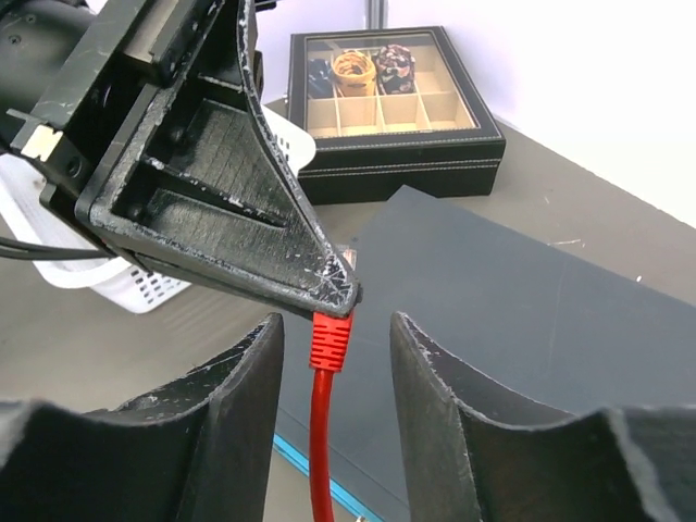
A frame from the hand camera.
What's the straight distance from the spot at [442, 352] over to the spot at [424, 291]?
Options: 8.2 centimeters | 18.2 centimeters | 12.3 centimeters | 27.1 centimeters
27.1 centimeters
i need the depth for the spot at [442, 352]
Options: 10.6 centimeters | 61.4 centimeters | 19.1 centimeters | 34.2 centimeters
10.6 centimeters
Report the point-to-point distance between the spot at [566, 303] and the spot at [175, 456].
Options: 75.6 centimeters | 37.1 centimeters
37.1 centimeters
